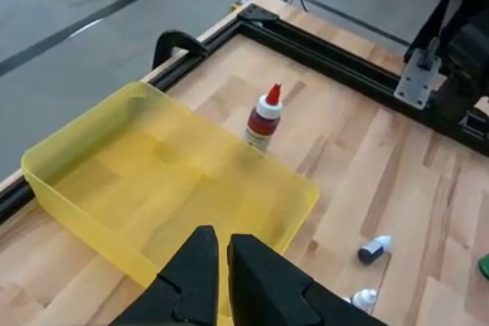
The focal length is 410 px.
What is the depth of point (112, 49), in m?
2.081
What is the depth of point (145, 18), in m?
2.330
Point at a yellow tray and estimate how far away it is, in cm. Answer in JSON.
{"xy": [140, 173], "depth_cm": 48.8}
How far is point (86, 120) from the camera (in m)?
0.465
